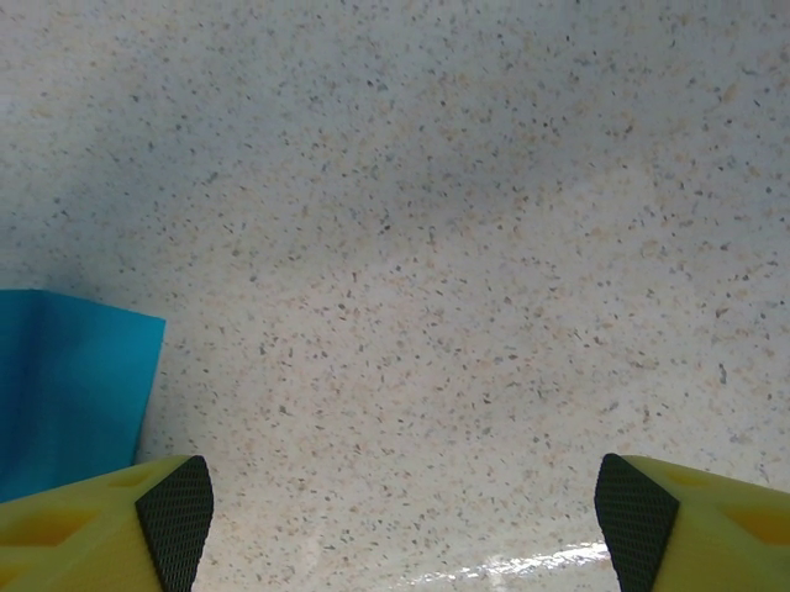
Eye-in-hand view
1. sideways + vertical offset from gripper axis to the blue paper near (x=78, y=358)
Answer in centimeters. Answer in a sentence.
To center the blue paper near (x=78, y=358) on the tool axis, the gripper moves 18.5 cm to the left and 7.9 cm down.
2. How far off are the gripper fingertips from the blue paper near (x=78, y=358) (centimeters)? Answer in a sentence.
The distance from the fingertips to the blue paper near (x=78, y=358) is 25.9 cm.
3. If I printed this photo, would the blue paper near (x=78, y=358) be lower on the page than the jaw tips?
No.
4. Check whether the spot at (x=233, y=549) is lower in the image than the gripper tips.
Yes.
